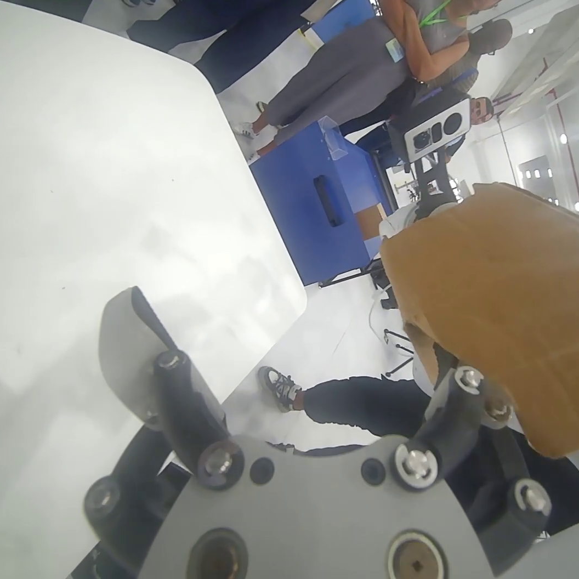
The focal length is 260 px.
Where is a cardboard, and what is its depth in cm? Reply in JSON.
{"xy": [368, 217], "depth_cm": 74.1}
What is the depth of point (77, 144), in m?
0.305
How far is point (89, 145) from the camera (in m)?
0.319
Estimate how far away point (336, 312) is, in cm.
233.0
